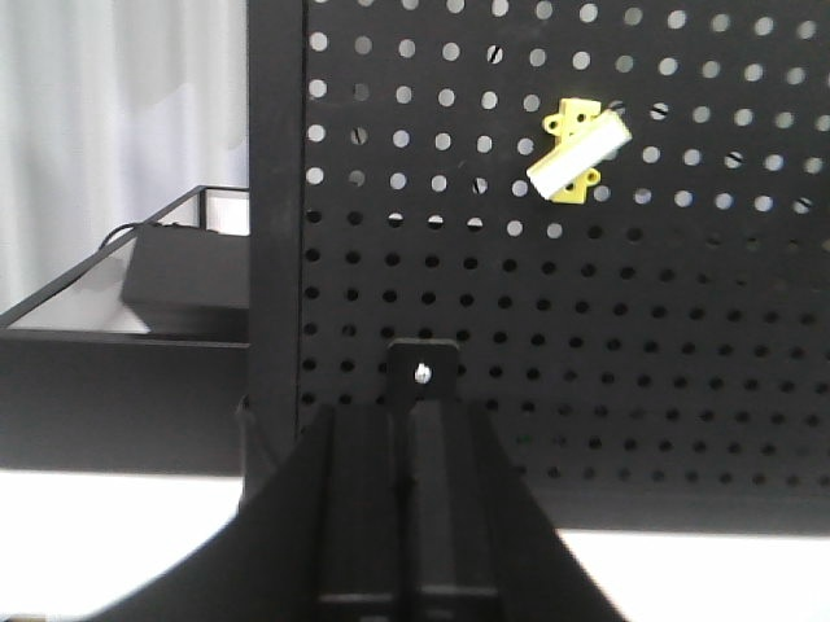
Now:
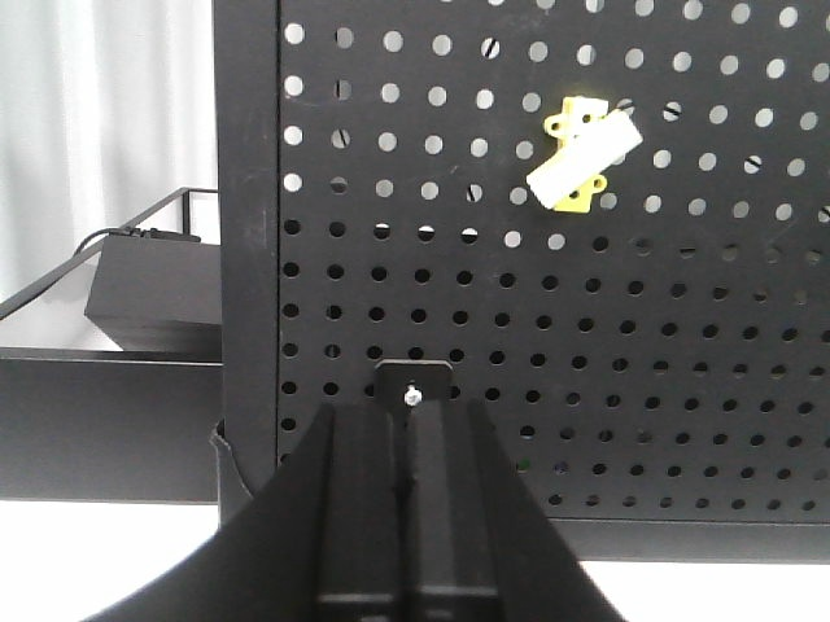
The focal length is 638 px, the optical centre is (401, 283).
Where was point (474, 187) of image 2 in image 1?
[479, 180]
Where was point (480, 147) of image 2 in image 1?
[485, 143]
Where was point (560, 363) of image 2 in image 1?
[559, 343]
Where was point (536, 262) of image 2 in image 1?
[536, 249]
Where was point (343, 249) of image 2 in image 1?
[359, 237]
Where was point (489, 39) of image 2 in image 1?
[493, 46]
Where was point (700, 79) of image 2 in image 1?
[685, 82]
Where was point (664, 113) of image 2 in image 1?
[652, 113]
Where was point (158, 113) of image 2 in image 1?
[174, 116]
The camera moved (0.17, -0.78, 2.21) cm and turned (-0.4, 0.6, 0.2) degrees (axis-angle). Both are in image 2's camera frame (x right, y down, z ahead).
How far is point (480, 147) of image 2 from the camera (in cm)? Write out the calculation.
In image 1: (485, 143)
Lens distortion: small
Corrected for the turn = (485, 143) rotated by (0.4, -0.6, -0.2) degrees = (478, 138)
Shift in y = 138 − 147 = -9 px, too small to triangulate
Estimated depth ≈ 22.2 cm
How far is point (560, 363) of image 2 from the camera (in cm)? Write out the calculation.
In image 1: (559, 343)
Lens distortion: small
Corrected for the turn = (559, 343) rotated by (0.4, -0.6, -0.2) degrees = (552, 338)
Shift in y = 338 − 363 = -25 px
Pixels from centre = 338 − 283 = 55 px
Depth = (focal length × move down − pixels from centre × move ahead) / shift = (638 × (-0.78) − 55 × 2.21) / (-25) = (-497.64 − 121.55) / (-25) = -619.19 / (-25) = 24.8 cm
